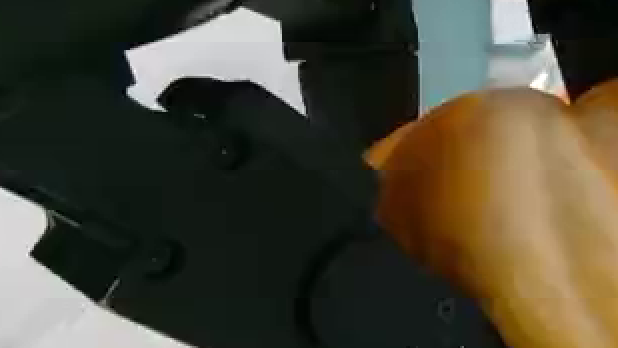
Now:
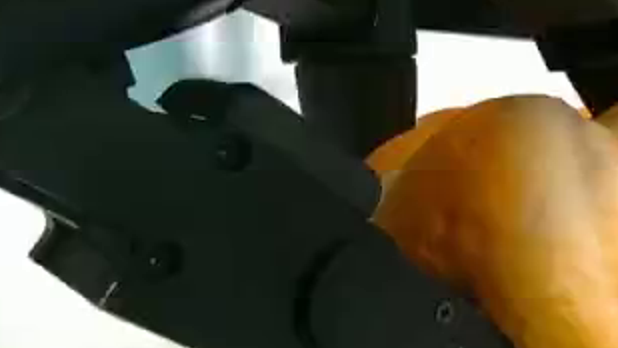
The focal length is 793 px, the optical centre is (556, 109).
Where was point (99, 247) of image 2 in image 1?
on the gripper
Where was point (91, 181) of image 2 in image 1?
on the gripper
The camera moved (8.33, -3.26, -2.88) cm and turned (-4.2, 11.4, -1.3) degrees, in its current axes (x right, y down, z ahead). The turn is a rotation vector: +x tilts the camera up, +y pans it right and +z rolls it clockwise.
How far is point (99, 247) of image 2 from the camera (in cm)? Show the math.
In image 1: it moves with the camera, so can't triangulate
Depth ~ 7.7 cm
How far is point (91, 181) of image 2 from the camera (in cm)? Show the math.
In image 1: it moves with the camera, so can't triangulate
Depth ~ 7.4 cm
